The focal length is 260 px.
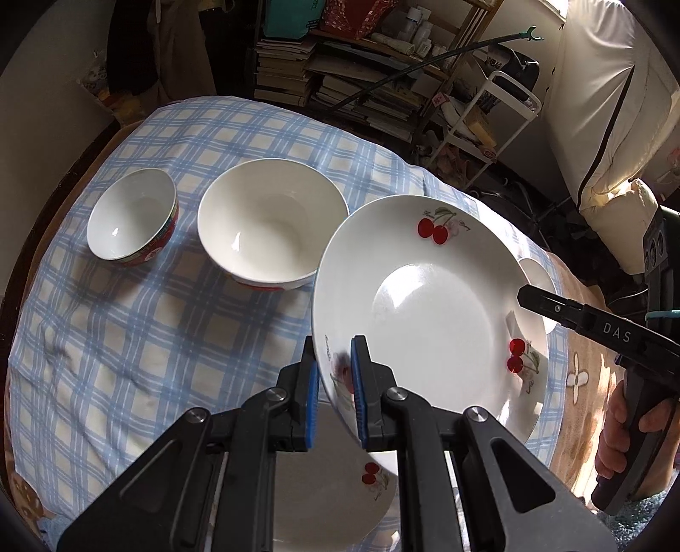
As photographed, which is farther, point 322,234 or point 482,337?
point 322,234

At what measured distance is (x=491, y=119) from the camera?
0.872 metres

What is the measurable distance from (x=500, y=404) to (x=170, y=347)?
278 millimetres

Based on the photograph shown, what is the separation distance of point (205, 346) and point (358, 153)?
31.8 centimetres

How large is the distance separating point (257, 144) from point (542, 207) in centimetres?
148.2

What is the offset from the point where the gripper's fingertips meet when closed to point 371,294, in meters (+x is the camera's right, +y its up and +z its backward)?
(0.021, 0.024, -0.024)

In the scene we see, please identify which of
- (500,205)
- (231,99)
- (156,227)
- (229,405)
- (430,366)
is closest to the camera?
(430,366)

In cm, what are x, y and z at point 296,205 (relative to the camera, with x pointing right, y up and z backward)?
(-4.1, 7.2, -25.7)

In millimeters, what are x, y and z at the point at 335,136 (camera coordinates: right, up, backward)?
(-1, 211, -355)

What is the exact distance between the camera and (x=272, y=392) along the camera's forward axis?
7.8cm

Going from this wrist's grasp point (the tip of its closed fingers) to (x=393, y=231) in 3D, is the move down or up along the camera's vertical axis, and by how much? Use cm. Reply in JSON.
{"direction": "up", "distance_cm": 6.5}

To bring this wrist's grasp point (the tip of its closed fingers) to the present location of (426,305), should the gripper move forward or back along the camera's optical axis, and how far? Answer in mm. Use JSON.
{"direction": "forward", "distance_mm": 36}

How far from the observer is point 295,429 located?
67 mm

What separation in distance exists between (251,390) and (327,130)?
0.366m

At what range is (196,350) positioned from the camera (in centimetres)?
21.2

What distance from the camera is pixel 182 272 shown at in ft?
0.740

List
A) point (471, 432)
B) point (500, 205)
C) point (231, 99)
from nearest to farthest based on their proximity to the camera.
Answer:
point (471, 432) < point (231, 99) < point (500, 205)

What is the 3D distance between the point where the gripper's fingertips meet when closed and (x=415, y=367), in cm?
5.3

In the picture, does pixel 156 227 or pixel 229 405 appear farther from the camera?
pixel 156 227

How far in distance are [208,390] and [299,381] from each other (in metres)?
0.173

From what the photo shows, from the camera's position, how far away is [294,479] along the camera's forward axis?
19.2cm

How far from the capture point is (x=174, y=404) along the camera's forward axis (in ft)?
0.628

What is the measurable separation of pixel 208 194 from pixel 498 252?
0.252 metres

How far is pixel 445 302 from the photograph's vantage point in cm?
17.2

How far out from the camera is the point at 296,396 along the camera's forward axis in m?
0.078

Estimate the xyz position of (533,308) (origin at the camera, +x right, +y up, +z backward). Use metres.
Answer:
(0.150, -0.024, -0.158)

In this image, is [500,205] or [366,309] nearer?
[366,309]
